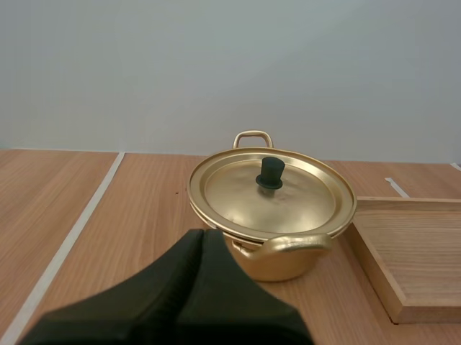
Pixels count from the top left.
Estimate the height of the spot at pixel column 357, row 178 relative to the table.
0.0 cm

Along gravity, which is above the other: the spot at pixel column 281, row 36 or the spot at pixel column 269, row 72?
the spot at pixel column 281, row 36

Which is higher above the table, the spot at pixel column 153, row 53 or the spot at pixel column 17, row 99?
the spot at pixel column 153, row 53

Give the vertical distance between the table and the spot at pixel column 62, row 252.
0.0 cm

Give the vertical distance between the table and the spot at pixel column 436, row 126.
7.3 cm

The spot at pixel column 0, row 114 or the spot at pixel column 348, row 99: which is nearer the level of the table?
the spot at pixel column 0, row 114

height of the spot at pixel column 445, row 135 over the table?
5.8 cm

